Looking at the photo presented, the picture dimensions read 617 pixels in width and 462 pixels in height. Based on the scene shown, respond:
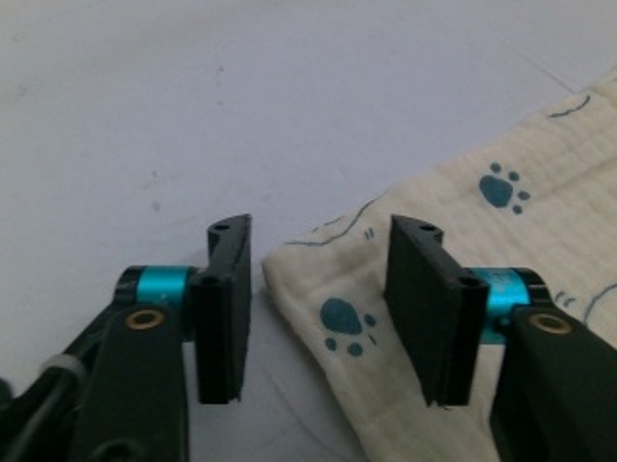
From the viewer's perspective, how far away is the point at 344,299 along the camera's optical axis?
103mm

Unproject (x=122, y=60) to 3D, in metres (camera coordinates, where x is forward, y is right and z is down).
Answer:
(0.153, -0.071, -0.065)

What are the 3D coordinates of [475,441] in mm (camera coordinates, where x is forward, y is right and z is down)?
(83, 32, 41)

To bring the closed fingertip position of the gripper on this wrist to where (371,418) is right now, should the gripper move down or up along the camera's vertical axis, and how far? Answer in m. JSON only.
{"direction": "down", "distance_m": 0.030}

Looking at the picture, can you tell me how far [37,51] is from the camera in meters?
0.154

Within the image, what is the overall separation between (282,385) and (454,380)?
44 millimetres

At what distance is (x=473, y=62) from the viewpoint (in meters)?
0.162

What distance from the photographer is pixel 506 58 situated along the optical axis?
0.165m

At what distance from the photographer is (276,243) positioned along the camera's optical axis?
118 mm

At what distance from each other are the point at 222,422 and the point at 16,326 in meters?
0.058

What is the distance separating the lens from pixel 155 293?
0.244 feet

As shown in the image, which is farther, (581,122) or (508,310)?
(581,122)

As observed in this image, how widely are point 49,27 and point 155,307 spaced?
15.4 centimetres

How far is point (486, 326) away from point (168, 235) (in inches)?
3.31

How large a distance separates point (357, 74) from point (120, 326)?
127 millimetres

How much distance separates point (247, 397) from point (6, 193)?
0.313 feet

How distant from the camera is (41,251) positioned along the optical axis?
0.112 meters

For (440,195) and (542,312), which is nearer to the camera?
(542,312)

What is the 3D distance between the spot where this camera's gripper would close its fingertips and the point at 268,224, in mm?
18

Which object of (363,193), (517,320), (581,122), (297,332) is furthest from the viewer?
(581,122)

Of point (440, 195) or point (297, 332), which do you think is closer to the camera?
point (297, 332)

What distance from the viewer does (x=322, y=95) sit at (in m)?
0.149

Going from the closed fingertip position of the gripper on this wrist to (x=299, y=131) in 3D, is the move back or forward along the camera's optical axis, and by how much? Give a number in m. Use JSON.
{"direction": "forward", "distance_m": 0.026}

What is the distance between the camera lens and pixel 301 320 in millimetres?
106

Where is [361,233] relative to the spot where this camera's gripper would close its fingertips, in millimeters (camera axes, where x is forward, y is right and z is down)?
(5, 13, -7)

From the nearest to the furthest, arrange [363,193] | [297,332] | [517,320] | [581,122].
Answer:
[517,320] < [297,332] < [363,193] < [581,122]

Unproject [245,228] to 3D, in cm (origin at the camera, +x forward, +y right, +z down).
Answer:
(9.3, -1.4, -0.1)
